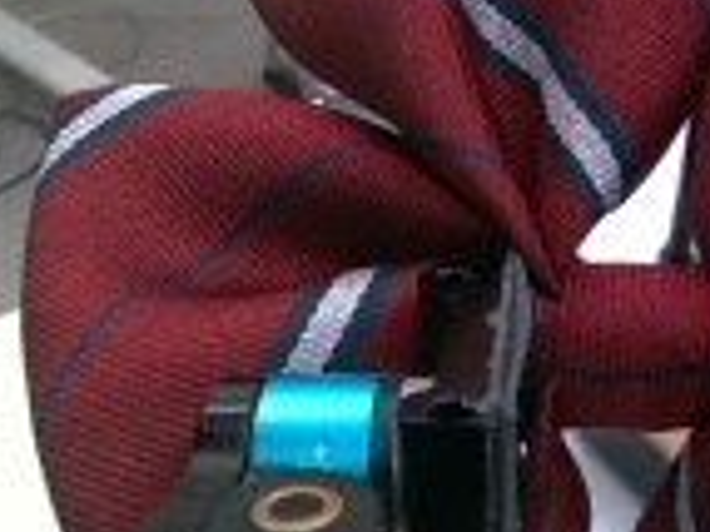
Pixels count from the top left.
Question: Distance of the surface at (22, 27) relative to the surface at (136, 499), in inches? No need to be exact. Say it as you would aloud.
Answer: sixty-seven inches

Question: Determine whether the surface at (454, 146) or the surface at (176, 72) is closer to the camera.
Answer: the surface at (454, 146)

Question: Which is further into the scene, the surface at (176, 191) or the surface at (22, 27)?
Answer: the surface at (22, 27)

